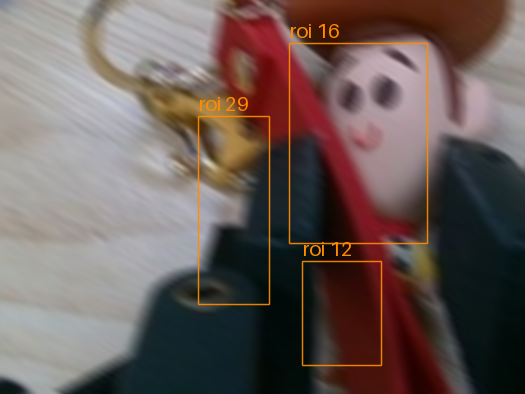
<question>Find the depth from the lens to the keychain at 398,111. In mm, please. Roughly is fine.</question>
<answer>94</answer>
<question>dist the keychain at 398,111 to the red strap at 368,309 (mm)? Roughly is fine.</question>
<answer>30</answer>
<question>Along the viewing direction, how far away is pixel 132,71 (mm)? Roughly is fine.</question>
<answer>142</answer>
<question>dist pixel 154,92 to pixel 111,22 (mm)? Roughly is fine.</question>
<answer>26</answer>
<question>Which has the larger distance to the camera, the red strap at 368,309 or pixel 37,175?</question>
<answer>pixel 37,175</answer>
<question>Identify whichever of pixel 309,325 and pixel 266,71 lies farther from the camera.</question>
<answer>pixel 266,71</answer>
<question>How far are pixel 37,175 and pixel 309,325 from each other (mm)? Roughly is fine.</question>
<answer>79</answer>
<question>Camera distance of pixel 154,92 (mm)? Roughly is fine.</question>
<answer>134</answer>
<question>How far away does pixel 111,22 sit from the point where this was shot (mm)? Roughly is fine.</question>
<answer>149</answer>
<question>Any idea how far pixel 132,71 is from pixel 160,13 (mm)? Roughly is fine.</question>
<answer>17</answer>
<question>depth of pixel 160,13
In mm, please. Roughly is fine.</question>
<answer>149</answer>
